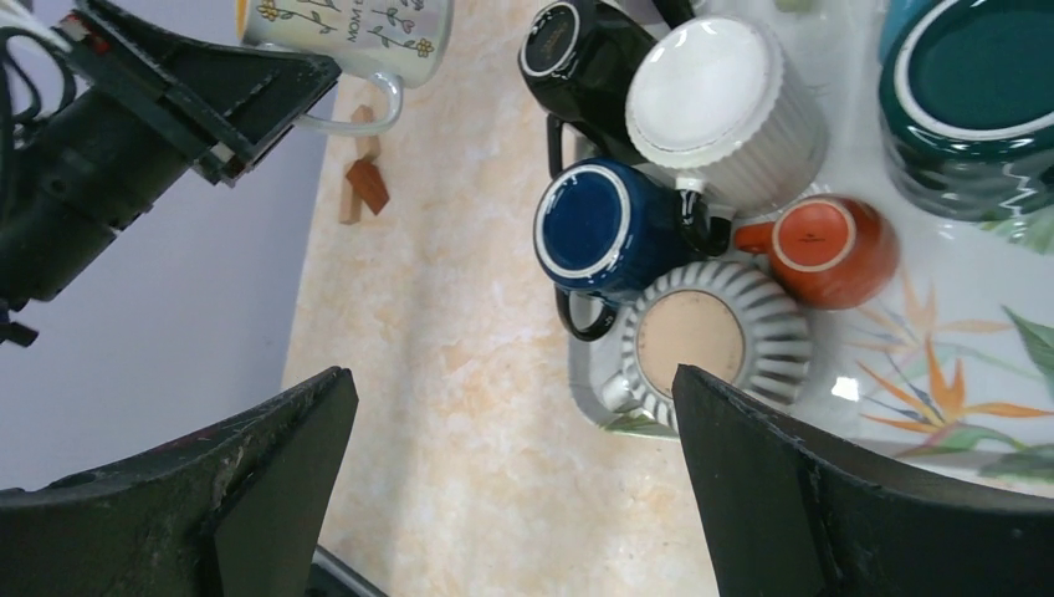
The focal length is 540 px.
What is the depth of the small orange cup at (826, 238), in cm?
26.3
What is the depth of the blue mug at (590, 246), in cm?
32.1
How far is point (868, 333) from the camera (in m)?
0.297
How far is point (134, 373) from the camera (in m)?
0.639
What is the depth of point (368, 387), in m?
0.592
